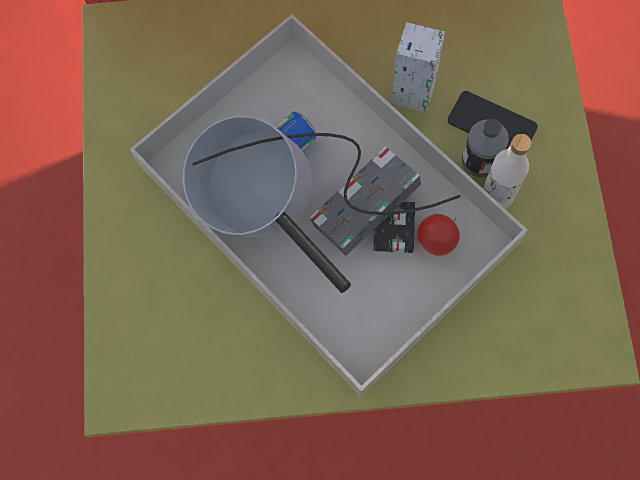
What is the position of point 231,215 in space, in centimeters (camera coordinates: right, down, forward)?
(-15.9, -4.4, 155.0)

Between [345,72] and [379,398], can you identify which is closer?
[379,398]

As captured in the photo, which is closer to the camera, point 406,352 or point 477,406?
point 406,352

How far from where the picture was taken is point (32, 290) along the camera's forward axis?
2.281 metres

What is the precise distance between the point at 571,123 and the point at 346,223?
0.481 m

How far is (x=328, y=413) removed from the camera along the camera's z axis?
4.867ft

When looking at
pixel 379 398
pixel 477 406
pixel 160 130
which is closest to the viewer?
pixel 379 398

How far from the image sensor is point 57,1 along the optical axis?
2553 mm

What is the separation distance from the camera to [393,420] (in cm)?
214.7

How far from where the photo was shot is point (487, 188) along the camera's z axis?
5.024 feet

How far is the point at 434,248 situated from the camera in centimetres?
149.9

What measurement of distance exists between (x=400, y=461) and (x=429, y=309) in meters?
0.727

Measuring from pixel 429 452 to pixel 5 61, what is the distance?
161.5cm

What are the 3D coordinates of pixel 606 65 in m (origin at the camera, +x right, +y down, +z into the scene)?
(0.807, -0.491, 2.429)

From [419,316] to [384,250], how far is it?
0.134 meters

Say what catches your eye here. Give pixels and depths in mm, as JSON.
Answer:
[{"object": "phone", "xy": [486, 109], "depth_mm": 1632}]

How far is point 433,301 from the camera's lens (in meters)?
1.527

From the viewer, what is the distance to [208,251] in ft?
5.158
